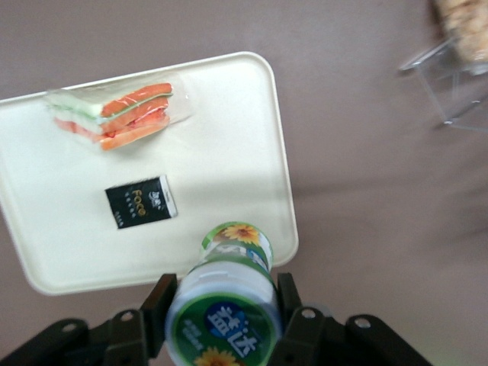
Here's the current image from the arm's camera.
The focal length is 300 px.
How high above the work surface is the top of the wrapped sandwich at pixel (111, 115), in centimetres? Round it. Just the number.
10
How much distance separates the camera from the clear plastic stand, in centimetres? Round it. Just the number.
34
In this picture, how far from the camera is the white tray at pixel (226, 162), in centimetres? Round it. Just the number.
37
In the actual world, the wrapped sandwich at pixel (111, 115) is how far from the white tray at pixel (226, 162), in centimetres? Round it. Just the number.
14
